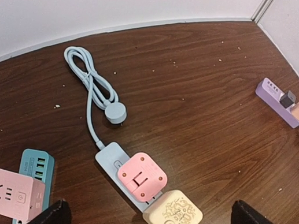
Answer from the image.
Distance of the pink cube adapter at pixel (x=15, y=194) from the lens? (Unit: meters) 0.187 meters
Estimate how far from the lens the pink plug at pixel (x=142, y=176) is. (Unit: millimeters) 273 millimeters
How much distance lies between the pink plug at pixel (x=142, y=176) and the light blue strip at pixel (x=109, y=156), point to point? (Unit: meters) 0.064 meters
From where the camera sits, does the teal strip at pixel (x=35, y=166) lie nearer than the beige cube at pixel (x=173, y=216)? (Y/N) N
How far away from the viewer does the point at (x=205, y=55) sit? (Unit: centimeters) 48.5 centimeters
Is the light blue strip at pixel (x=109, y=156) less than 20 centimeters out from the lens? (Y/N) N
